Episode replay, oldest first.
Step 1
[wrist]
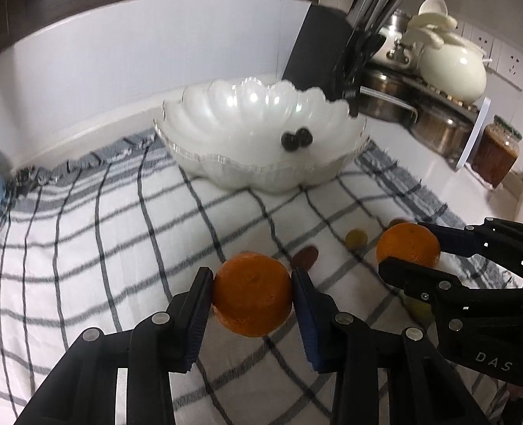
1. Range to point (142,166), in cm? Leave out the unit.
31
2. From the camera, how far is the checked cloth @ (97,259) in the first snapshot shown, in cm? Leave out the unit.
20
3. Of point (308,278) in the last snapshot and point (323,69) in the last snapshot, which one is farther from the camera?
point (323,69) in the last snapshot
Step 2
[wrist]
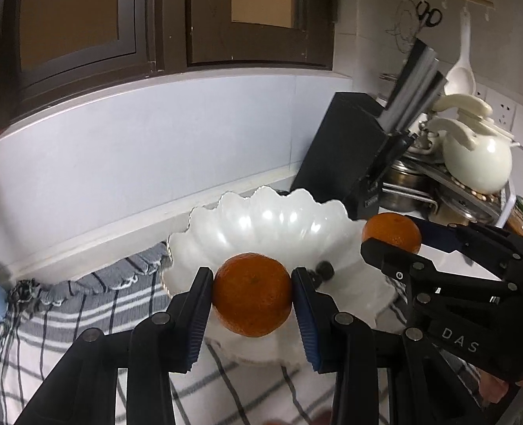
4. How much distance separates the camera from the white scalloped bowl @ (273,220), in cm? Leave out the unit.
39
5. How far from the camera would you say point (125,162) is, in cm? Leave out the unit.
30
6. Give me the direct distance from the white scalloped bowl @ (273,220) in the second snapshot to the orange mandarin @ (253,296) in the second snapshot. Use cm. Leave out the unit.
29
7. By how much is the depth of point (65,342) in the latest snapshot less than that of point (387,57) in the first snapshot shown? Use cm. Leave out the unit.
18
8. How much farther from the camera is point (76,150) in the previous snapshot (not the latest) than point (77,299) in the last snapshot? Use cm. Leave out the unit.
5
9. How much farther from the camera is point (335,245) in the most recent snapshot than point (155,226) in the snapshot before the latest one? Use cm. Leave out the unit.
11
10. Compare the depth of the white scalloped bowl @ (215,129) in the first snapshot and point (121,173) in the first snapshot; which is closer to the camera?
point (121,173) in the first snapshot
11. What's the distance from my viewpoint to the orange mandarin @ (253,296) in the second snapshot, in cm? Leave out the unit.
11
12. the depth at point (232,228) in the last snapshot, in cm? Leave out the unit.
37
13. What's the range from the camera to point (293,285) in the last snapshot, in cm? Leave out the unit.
12
